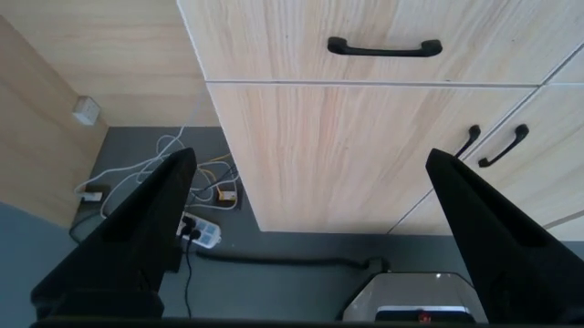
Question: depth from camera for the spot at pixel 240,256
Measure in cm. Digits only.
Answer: 102

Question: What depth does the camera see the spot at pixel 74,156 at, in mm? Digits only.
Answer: 1065

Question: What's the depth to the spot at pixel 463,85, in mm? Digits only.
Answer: 401

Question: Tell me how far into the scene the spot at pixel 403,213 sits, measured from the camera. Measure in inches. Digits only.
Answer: 33

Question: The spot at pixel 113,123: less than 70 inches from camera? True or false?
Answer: true

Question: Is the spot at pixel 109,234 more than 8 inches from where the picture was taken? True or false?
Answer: false

